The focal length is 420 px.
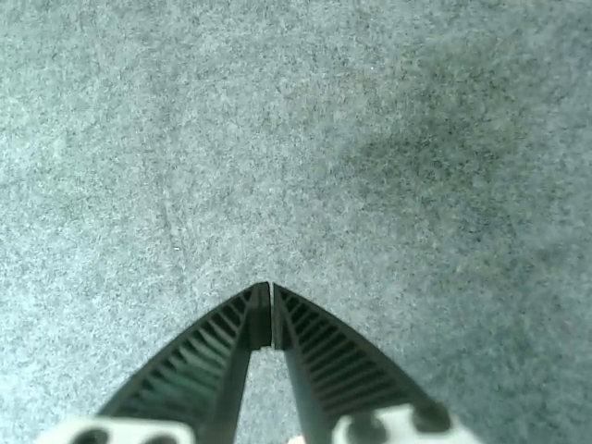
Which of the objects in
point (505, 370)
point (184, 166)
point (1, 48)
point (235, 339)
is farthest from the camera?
point (1, 48)

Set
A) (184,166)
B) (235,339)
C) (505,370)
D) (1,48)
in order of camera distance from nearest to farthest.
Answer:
(235,339), (505,370), (184,166), (1,48)

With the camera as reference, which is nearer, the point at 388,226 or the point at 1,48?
the point at 388,226

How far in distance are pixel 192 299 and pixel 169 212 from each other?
57 mm

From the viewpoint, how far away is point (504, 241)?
23.0cm

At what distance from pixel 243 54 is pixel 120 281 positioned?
16.5cm

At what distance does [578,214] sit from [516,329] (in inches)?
2.76

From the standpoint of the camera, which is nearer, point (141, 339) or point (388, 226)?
point (388, 226)

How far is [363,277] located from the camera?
24.3 cm

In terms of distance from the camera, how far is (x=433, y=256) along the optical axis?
0.237 metres

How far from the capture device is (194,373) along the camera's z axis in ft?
0.303

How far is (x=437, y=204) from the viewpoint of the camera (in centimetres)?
23.7

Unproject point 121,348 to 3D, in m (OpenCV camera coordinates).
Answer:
(-0.111, 0.080, 0.270)

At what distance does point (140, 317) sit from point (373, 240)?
15.5 centimetres

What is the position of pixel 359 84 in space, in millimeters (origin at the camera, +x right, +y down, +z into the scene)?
(39, -82, 247)

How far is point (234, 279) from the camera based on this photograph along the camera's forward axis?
0.257m

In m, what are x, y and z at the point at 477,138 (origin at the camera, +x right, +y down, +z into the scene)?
(0.103, -0.048, 0.234)

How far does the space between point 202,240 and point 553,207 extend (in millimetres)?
202

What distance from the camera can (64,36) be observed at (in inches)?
11.18

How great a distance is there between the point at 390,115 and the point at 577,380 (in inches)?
6.90

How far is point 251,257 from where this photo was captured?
256 millimetres

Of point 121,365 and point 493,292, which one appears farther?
point 121,365

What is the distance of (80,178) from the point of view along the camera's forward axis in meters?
0.277
